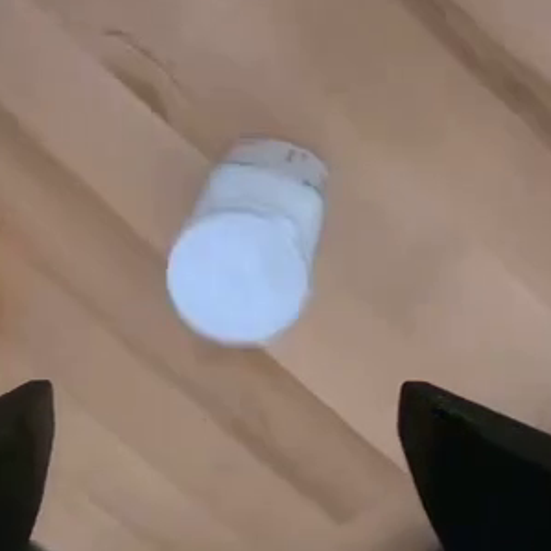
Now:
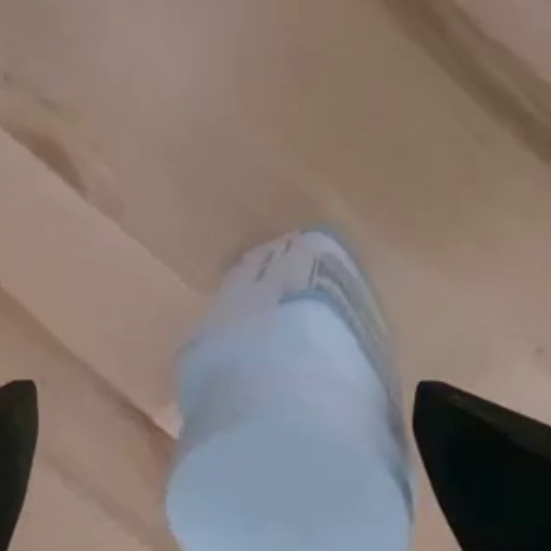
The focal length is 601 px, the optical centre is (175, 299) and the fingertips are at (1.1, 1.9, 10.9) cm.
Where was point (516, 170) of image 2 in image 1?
[476, 104]
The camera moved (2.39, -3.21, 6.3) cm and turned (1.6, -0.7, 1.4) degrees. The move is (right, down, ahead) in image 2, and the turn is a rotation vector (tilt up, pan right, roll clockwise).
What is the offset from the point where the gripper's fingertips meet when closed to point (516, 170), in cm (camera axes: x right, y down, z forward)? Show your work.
Same point in image 1: (476, 104)
Lens distortion: small
Corrected for the turn = (476, 104) rotated by (-1.6, 0.7, -1.4) degrees = (478, 114)
Disparity in y = 114 − 170 = -56 px
Pixels from centre = 114 − 299 = -185 px
Depth = (focal length × move down − pixels from centre × move ahead) ÷ disparity = (601 × (-3.21) − (-185) × 6.3) ÷ (-56) = (-1929.21 − (-1165.5)) ÷ (-56) = -763.71 ÷ (-56) = 13.6 cm
Right of the camera = (x − centre x) × depth ÷ focal length = (516 − 175) × 13.6 ÷ 601 = 7.7 cm
Down from the camera = (y − centre y) × depth ÷ focal length = (170 − 299) × 13.6 ÷ 601 = -2.9 cm
Offset = (right, down, depth) − fingertips = (7.7, -2.9, 13.6) − (1.1, 1.9, 10.9) = (6.6, -4.8, 2.7) cm
Between the fingers? no
